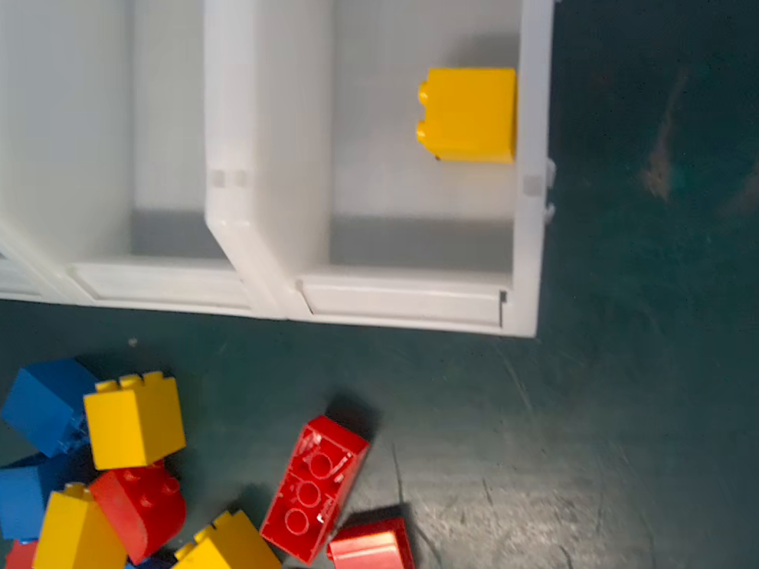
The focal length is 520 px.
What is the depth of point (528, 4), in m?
0.179
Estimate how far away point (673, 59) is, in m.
0.241
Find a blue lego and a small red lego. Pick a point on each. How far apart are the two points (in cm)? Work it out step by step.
Blue lego: at (41, 410), depth ≈ 28.2 cm
Small red lego: at (328, 458), depth ≈ 26.4 cm
Gap in the image plane ≈ 16.2 cm
Depth gap = 28.2 - 26.4 = 1.8 cm
Distance = √(gap in the image plane² + depth gap²) = √(16.2² + 1.8²) = 16.3 cm
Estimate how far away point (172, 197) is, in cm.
28.8
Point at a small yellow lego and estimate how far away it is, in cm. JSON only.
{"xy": [133, 413], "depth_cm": 27.4}
